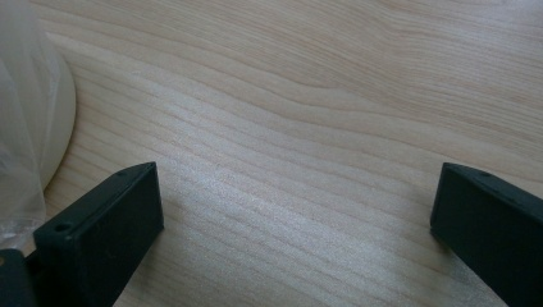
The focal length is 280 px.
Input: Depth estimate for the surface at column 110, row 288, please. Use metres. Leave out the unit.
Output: 0.061
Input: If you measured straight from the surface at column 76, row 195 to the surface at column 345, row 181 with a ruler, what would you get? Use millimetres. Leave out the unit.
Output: 103
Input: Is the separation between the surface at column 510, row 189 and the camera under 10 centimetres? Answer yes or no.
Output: Yes
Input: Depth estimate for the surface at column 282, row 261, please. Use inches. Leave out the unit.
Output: 3.7
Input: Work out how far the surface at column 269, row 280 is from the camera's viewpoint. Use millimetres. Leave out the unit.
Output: 92
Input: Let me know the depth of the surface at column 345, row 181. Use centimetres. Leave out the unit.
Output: 10.6
